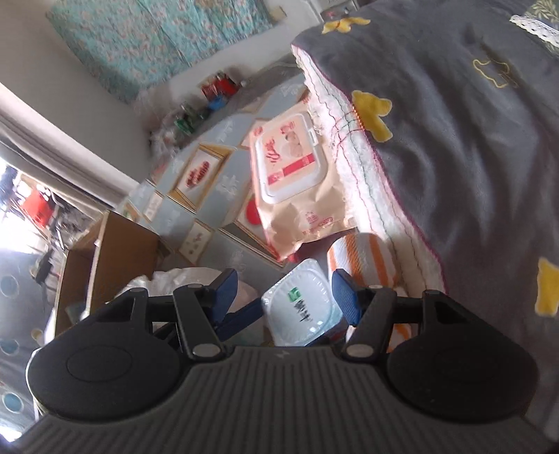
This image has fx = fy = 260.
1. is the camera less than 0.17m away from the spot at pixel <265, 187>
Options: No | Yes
No
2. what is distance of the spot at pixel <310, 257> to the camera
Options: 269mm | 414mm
269mm
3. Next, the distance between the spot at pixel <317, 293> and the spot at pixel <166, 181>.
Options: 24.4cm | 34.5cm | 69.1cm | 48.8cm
48.8cm
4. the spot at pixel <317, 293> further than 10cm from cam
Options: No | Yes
Yes
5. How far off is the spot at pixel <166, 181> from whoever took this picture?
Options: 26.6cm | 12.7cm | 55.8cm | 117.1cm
55.8cm
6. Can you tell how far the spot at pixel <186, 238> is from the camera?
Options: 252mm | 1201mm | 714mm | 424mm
424mm
